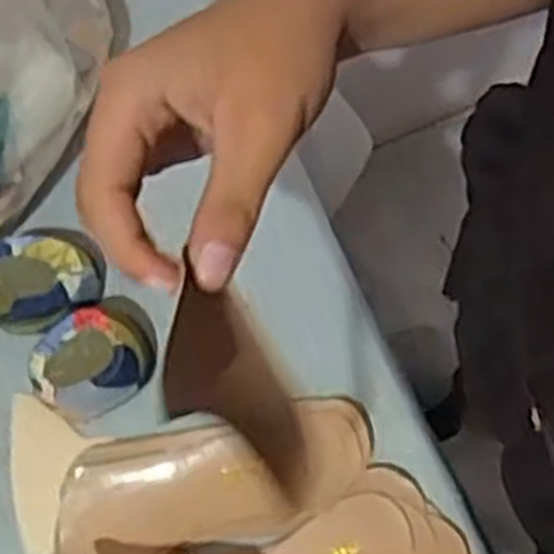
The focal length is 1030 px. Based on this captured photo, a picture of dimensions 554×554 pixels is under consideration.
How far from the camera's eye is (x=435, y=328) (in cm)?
134.3

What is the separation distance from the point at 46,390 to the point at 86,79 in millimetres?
171

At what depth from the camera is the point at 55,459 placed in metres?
0.567

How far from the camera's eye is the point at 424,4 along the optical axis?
377 millimetres

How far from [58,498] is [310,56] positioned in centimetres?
32.2

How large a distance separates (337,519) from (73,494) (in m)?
0.140

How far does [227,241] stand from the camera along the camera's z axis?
1.082 feet

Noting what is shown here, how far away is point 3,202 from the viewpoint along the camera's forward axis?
563 mm

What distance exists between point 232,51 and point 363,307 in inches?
10.30

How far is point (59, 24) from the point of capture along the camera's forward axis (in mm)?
572

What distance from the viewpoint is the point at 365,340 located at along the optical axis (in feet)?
1.851

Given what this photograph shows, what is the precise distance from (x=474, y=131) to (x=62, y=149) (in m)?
0.228

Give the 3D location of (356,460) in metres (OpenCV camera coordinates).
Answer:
(0.043, 0.097, 0.541)

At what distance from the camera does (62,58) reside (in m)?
0.555

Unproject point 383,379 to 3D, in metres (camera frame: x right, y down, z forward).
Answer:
(0.059, 0.056, 0.558)

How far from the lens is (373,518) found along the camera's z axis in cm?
53.4

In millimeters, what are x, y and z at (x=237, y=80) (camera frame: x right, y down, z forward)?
(-12, -62, 327)
